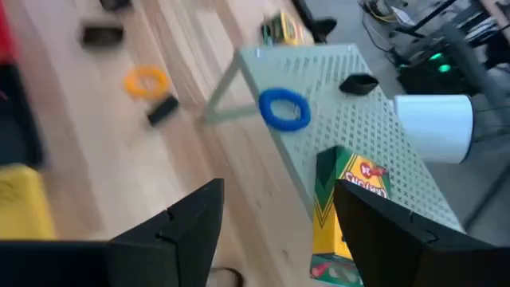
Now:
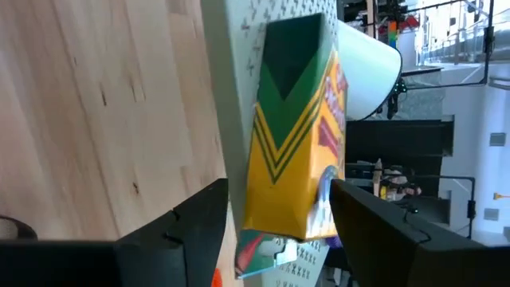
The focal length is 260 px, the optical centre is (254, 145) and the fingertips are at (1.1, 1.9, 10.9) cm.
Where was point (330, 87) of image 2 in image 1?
[352, 177]
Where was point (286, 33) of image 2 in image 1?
[323, 157]
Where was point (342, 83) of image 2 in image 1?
[373, 171]
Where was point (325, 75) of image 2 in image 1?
[344, 172]
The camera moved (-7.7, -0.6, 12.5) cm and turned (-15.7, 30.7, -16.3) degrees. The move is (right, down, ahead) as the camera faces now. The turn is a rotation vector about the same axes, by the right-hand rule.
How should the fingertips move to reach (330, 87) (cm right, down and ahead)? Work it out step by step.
Match in image 1: (352, 177)
Lens distortion: small
Without the rotation = (352, 177) rotated by (15.7, -30.7, 16.3) degrees = (207, 110)
Parallax in x = 207 − 330 = -123 px
Pixels from centre = 207 − 254 = -47 px
Depth = (focal length × move right − pixels from centre × move ahead) / parallax = (260 × (-7.7) − (-47) × 12.5) / (-123) = (-2002 − (-587.5)) / (-123) = -1414.5 / (-123) = 11.5 cm
Right of the camera = (x − centre x) × depth / focal length = (330 − 254) × 11.5 / 260 = 3.4 cm
Down from the camera = (y − centre y) × depth / focal length = (87 − 145) × 11.5 / 260 = -2.6 cm
From the fingertips = (right, down, depth) − fingertips = (3.4, -2.6, 11.5) − (1.1, 1.9, 10.9) = (2.3, -4.5, 0.6) cm
Is that point where the fingertips would close? no
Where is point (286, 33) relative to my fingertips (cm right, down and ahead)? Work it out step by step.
Match in image 1: (323, 157)
Lens distortion: small
Without the rotation = (323, 157) rotated by (15.7, -30.7, 16.3) degrees = (186, 83)
Parallax in x = 186 − 286 = -100 px
Pixels from centre = 186 − 254 = -68 px
Depth = (focal length × move right − pixels from centre × move ahead) / parallax = (260 × (-7.7) − (-68) × 12.5) / (-100) = (-2002 − (-850)) / (-100) = -1152 / (-100) = 11.5 cm
Right of the camera = (x − centre x) × depth / focal length = (286 − 254) × 11.5 / 260 = 1.4 cm
Down from the camera = (y − centre y) × depth / focal length = (33 − 145) × 11.5 / 260 = -5.0 cm
From the fingertips = (right, down, depth) − fingertips = (1.4, -5.0, 11.5) − (1.1, 1.9, 10.9) = (0.3, -6.9, 0.6) cm
Is that point where the fingertips would close? no
